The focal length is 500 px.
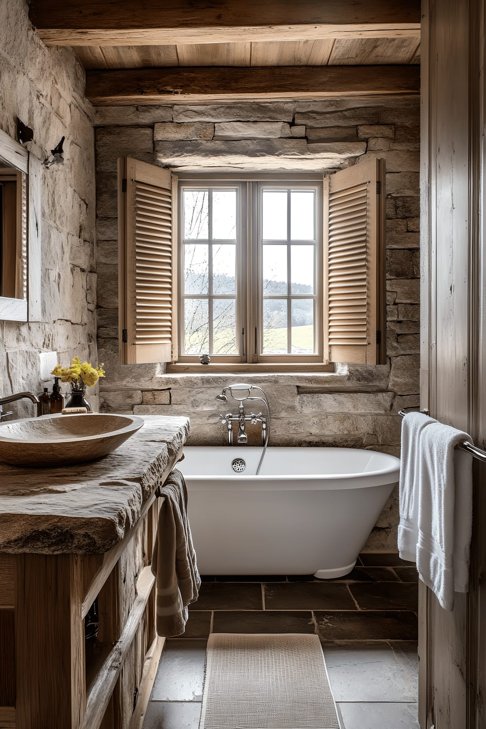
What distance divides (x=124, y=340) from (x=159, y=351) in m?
0.25

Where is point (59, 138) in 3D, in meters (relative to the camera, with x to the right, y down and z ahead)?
(-0.92, -1.13, 2.49)

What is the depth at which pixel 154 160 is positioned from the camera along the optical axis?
3094 millimetres

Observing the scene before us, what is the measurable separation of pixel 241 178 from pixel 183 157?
420mm

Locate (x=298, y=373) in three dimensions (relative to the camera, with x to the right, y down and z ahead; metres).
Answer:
(0.36, 0.06, 3.26)

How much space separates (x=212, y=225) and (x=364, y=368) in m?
1.37

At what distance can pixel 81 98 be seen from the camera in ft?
9.33

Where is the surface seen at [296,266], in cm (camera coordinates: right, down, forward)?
(36, -66, 336)

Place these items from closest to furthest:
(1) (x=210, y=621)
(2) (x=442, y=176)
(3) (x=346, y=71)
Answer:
1. (2) (x=442, y=176)
2. (1) (x=210, y=621)
3. (3) (x=346, y=71)

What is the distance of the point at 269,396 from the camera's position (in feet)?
10.3

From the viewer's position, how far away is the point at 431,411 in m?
1.59

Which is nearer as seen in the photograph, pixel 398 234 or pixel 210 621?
pixel 210 621

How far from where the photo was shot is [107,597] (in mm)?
1388

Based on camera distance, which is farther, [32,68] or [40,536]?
[32,68]

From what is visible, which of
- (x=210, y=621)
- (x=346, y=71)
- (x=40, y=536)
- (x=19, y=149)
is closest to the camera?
(x=40, y=536)

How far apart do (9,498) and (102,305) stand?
2.26 meters

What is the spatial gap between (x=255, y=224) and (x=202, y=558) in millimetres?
2086

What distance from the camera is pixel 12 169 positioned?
1.90 meters

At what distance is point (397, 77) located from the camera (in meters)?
2.91

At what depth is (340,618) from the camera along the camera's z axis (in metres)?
2.32

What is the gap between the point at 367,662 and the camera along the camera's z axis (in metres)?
2.02

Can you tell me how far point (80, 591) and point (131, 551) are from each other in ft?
2.42

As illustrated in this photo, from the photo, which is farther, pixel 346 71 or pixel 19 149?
pixel 346 71
